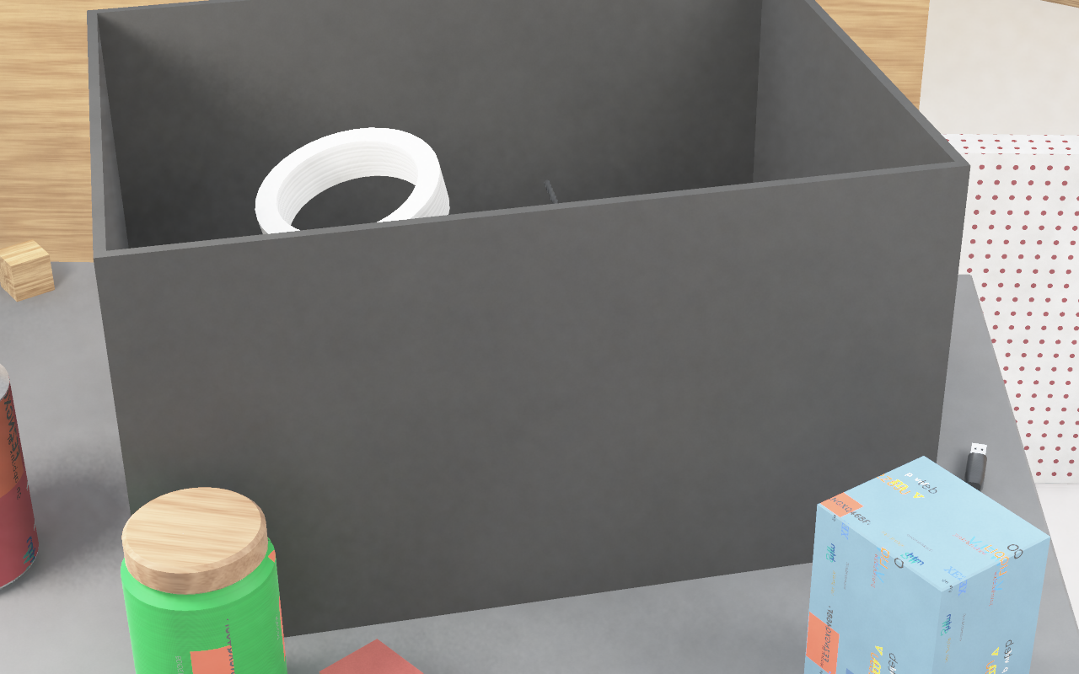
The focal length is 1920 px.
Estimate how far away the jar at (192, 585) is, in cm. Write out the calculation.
Real span ≈ 6.6 cm
Edges: (123, 592), (277, 577)
Span in pixels = sqrt((277 - 123)^2 + (592 - 577)^2) = 155 px
Distance from the camera = focal length * real span / span in pixels = 1920 * 6.6 / 155 = 81.8 cm
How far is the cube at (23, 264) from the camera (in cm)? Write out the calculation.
Real span ≈ 3.5 cm
Edges: (17, 244), (33, 296)
Span in pixels = sqrt((33 - 17)^2 + (296 - 244)^2) = 54 px
Distance from the camera = focal length * real span / span in pixels = 1920 * 3.5 / 54 = 124.4 cm
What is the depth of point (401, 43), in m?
1.12
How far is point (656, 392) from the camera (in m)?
0.92
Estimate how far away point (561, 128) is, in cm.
116.6
